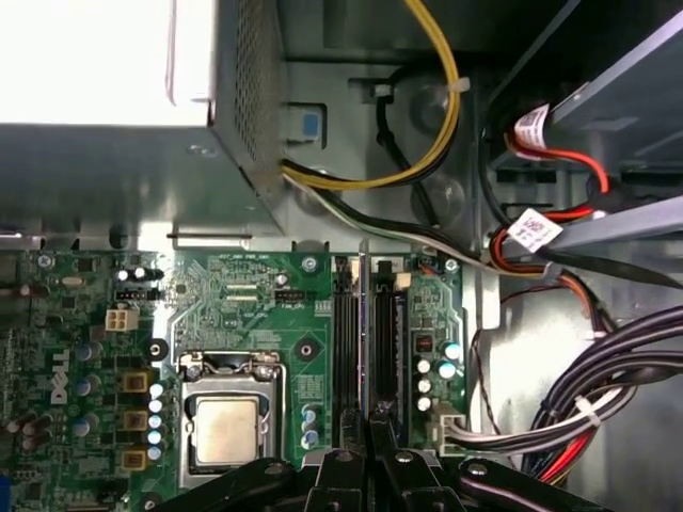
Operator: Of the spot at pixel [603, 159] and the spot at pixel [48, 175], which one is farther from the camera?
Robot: spot at pixel [603, 159]
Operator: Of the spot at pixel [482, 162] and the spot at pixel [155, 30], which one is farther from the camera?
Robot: spot at pixel [482, 162]
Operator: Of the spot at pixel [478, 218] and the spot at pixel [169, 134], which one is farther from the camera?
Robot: spot at pixel [478, 218]
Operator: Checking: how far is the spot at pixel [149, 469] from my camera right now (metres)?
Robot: 0.205
